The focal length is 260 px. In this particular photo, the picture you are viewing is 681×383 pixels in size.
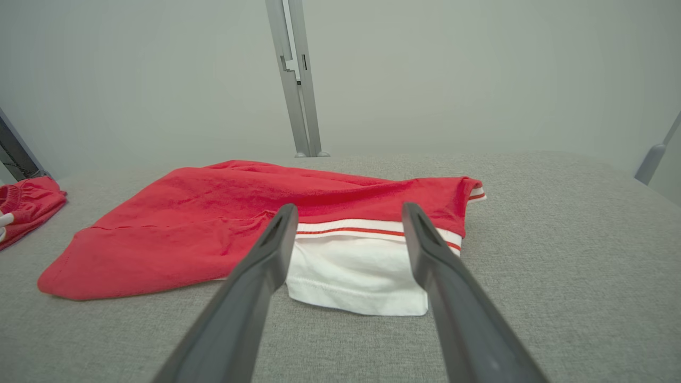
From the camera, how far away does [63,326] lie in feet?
0.722

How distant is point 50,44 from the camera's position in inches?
26.22

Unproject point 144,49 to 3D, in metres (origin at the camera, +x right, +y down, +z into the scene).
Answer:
(-0.506, -0.368, 0.663)

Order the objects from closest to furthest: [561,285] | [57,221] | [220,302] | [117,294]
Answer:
[220,302], [561,285], [117,294], [57,221]

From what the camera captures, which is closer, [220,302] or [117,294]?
[220,302]

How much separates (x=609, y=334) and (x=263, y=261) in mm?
257

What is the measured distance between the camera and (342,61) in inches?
25.36

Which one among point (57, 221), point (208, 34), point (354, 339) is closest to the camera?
point (354, 339)

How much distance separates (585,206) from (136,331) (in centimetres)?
47.5

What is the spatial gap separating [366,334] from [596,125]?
86.0 centimetres

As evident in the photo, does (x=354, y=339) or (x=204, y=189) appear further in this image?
(x=204, y=189)

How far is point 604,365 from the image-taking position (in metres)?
0.165

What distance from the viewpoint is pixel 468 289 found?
70 millimetres

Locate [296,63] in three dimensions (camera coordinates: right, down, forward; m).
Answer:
(-0.108, -0.319, 0.656)

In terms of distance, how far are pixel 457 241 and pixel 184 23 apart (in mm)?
770

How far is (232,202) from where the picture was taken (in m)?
0.297

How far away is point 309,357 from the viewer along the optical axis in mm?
187

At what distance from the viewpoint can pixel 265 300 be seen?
0.244 ft

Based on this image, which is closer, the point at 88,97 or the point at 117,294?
the point at 117,294

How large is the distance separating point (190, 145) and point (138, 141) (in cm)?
17.9

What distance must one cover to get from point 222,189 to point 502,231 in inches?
12.15

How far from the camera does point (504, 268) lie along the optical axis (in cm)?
23.3

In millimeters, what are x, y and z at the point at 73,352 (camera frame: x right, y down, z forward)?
(-219, 133, 202)
